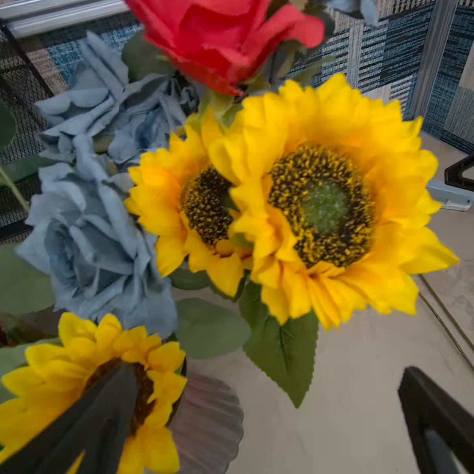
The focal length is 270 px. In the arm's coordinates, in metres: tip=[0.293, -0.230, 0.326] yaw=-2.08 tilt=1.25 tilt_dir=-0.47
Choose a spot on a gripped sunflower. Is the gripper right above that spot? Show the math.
Gripped sunflower: pixel (177, 200)
Where the gripper would land: (306, 468)
Gap right in the image ≈ -0.046 m
Gap up in the image ≈ 0.074 m
Image right, in the arm's axes = (cos(yaw), sin(yaw)) = (cos(-2.08), sin(-2.08)) = (-0.487, -0.873)
Image up, in the arm's axes = (-sin(yaw), cos(yaw)) = (0.873, -0.487)
Move = gap right · image right + gap up · image up = -0.046 · (-0.487, -0.873) + 0.074 · (0.873, -0.487) = (0.087, 0.004) m
New position = tip + move = (0.293, -0.230) + (0.087, 0.004) = (0.380, -0.226) m
Distance to move = √(0.087² + 0.004²) = 0.087 m
Lined up (within 0.02 m)? 0.087 ≥ 0.02, so no
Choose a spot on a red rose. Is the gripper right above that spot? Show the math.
Red rose: pixel (217, 38)
Where the gripper would land: (306, 468)
Gap right in the image ≈ -0.010 m
Gap up in the image ≈ 0.082 m
Image right, in the arm's axes = (cos(yaw), sin(yaw)) = (cos(-2.08), sin(-2.08)) = (-0.487, -0.873)
Image up, in the arm's axes = (-sin(yaw), cos(yaw)) = (0.873, -0.487)
Move = gap right · image right + gap up · image up = -0.010 · (-0.487, -0.873) + 0.082 · (0.873, -0.487) = (0.076, -0.031) m
New position = tip + move = (0.293, -0.230) + (0.076, -0.031) = (0.369, -0.261) m
Distance to move = √(0.076² + (-0.031)²) = 0.082 m
Lined up (within 0.02 m)? 0.082 ≥ 0.02, so no
